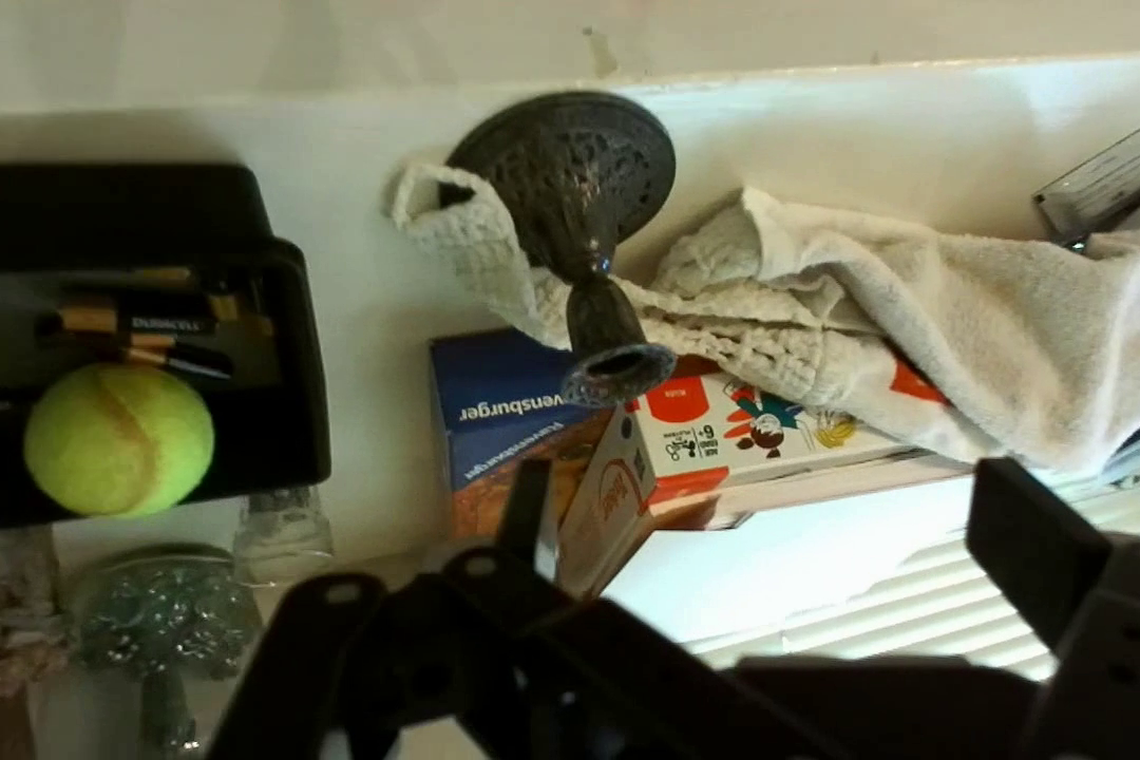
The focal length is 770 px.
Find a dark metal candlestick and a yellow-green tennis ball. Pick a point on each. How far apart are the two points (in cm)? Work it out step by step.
Dark metal candlestick: pixel (575, 170), depth ≈ 27.8 cm
Yellow-green tennis ball: pixel (117, 439), depth ≈ 28.2 cm
Offset across the image ≈ 19.3 cm
Depth offset = 28.2 − 27.8 = 0.4 cm
Total distance = √(offset across the image² + depth offset²) = √(19.3² + 0.4²) = 19.3 cm
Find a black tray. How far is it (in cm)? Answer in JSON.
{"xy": [305, 368], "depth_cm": 27.4}
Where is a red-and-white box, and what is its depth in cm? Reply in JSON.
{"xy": [681, 444], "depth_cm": 33.8}
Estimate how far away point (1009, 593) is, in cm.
14.4
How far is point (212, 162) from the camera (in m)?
0.25
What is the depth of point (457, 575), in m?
0.11
